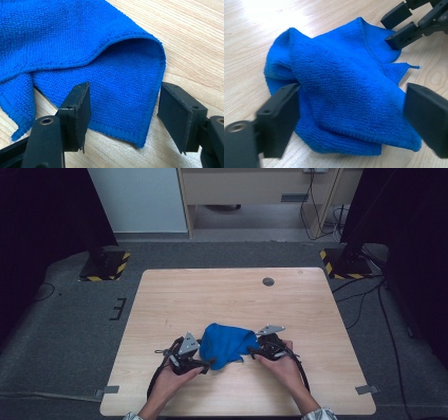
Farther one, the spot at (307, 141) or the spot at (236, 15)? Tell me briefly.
I'd go with the spot at (236, 15).

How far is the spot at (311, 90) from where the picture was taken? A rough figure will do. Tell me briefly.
11 cm, roughly.

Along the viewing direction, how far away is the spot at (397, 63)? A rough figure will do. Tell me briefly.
Estimated at 19 cm.

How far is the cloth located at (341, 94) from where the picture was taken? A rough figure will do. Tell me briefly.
It's about 10 cm away.

